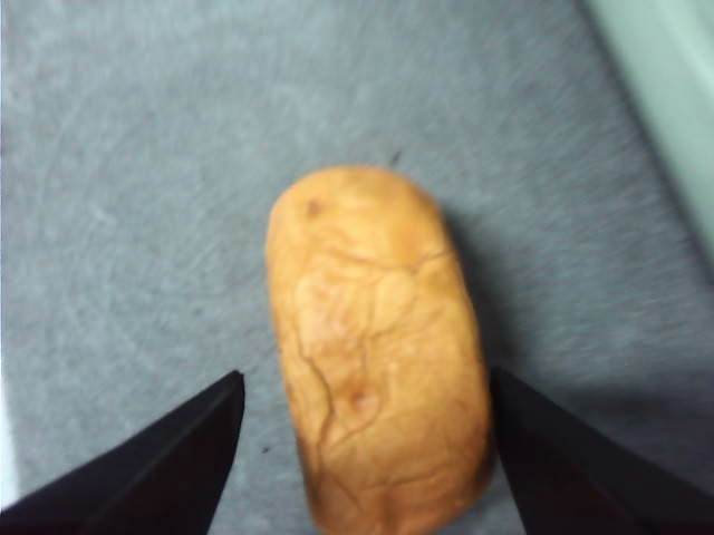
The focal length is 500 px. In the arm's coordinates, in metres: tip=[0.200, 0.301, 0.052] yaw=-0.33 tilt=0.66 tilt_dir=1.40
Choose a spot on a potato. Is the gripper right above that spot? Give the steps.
Potato: at (375, 320)
Spot straight below the gripper: (369, 386)
Gap right in the picture: about 0.003 m
Gap up in the picture: about 0.013 m
Picture right, in the arm's axes = (cos(yaw), sin(yaw)) = (cos(-0.33), sin(-0.33)) = (0.946, -0.324)
Picture up, in the arm's axes = (-sin(yaw), cos(yaw)) = (0.324, 0.946)
Move = gap right * picture right + gap up * picture up = 0.003 * (0.946, -0.324) + 0.013 * (0.324, 0.946) = (0.007, 0.011) m
Goal = tip + move = (0.200, 0.301) + (0.007, 0.011) = (0.207, 0.312) m
Length of the move = sqrt(0.007^2 + 0.011^2) = 0.013 m
Lined up (within 0.02 m)? 0.013 < 0.02, so yes
